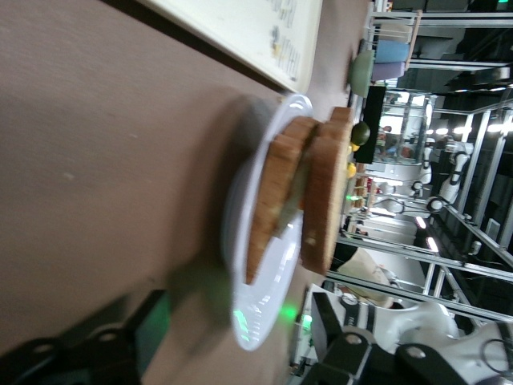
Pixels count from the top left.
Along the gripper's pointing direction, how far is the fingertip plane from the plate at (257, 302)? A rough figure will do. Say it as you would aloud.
four inches

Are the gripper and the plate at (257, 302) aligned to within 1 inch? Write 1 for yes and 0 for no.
0

